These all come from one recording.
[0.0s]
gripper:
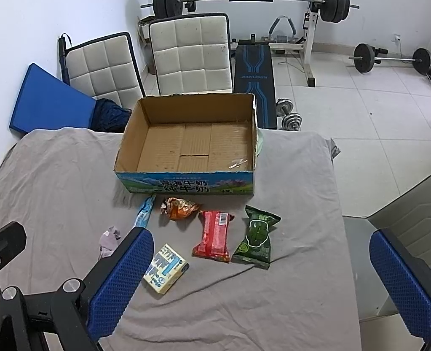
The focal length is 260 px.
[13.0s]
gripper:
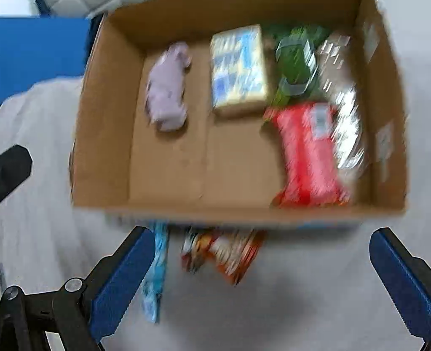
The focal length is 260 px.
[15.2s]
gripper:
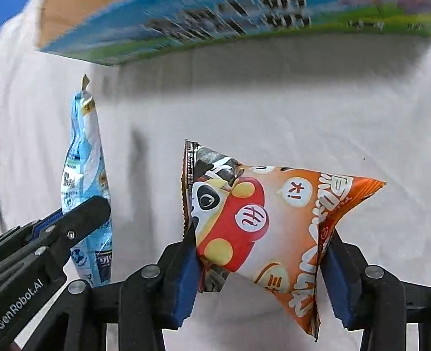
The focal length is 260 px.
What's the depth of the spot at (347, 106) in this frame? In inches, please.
5.7 inches
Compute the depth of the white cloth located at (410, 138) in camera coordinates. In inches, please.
5.1 inches
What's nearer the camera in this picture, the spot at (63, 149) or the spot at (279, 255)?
The spot at (279, 255)
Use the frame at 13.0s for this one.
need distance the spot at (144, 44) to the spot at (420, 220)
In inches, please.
16.5 inches
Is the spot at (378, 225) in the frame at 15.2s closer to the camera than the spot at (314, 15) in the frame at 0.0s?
Yes
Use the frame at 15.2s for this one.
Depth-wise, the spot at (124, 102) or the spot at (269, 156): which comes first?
The spot at (269, 156)
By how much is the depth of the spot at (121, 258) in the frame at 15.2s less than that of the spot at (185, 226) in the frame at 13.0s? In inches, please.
2.1 inches
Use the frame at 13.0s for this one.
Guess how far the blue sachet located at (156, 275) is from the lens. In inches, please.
11.8 inches
